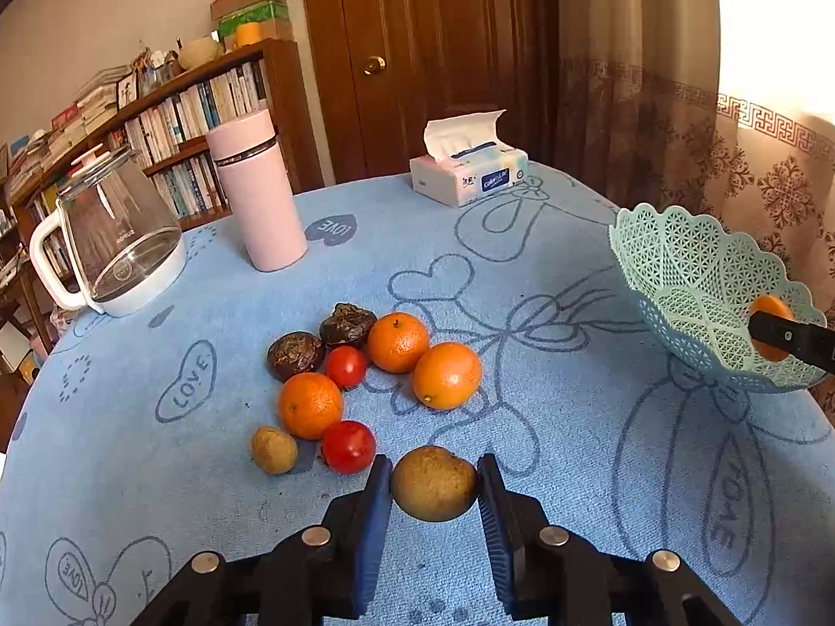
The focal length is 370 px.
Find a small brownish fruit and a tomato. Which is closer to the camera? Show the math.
Small brownish fruit: at (432, 483), depth: about 10.7 cm
Tomato: at (348, 447), depth: about 18.7 cm
Compare the depths: 10.7 < 18.7
Closer: small brownish fruit
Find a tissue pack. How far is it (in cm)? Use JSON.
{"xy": [467, 164], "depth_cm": 38.0}
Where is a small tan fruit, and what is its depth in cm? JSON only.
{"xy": [274, 450], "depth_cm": 18.7}
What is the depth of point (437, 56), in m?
0.891
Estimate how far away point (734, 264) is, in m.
0.263
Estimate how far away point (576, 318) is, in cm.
26.7
